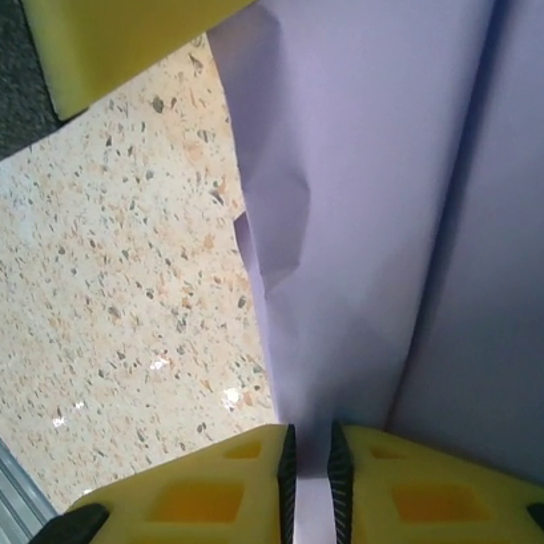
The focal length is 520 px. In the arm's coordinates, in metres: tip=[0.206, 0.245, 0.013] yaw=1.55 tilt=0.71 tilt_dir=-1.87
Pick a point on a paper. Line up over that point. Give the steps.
Paper: at (438, 172)
Spot straight below the gripper: (317, 447)
Gap right in the image: about 0.020 m
Gap up in the image: about 0.050 m
Image right, in the arm's axes = (cos(yaw), sin(yaw)) = (cos(1.55), sin(1.55)) = (0.021, 1.000)
Image up, in the arm's axes = (-sin(yaw), cos(yaw)) = (-1.000, 0.021)
Move = gap right * image right + gap up * image up = 0.020 * (0.021, 1.000) + 0.050 * (-1.000, 0.021) = (-0.050, 0.021) m
New position = tip + move = (0.206, 0.245) + (-0.050, 0.021) = (0.156, 0.266) m
Length of the move = sqrt((-0.050)^2 + 0.021^2) = 0.054 m
Lined up before moving (within 0.02 m)? 0.054 >= 0.02, so no
